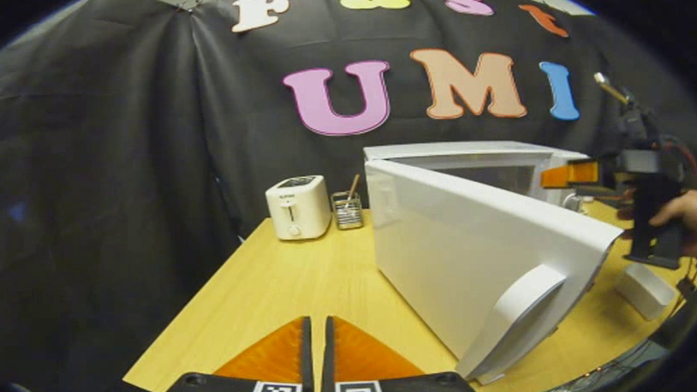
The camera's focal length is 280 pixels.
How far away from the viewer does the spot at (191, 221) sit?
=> It's roughly 74.2 cm from the lens.
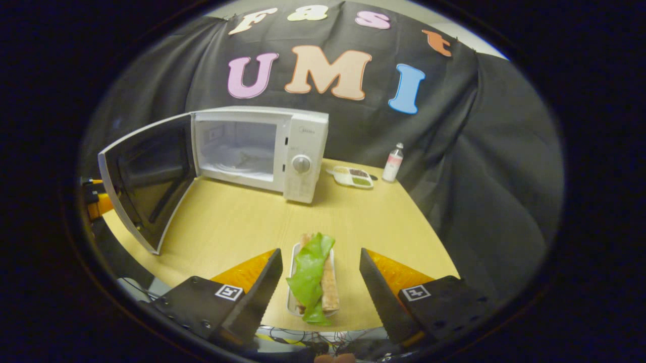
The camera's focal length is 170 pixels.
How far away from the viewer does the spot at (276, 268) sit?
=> It's roughly 11.6 cm from the lens.
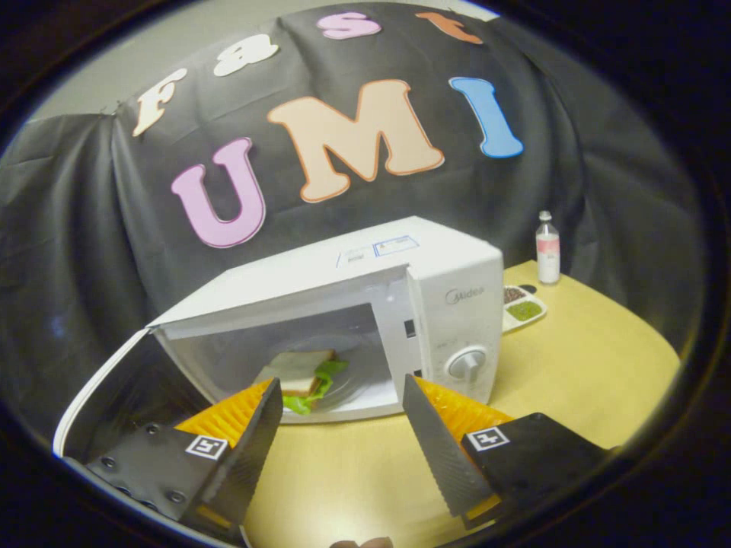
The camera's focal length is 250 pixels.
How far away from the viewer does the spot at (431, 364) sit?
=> It's roughly 22.0 cm from the lens.
